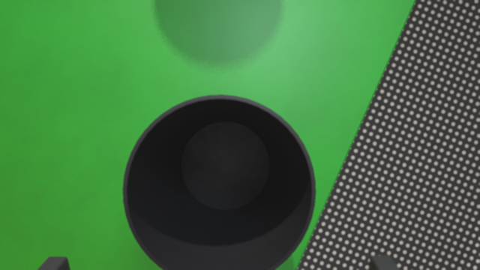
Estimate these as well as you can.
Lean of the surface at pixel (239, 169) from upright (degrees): 90
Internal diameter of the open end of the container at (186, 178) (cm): 7.7
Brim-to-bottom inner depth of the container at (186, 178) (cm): 10.0
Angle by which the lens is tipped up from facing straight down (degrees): 2
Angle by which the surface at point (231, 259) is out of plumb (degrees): 2
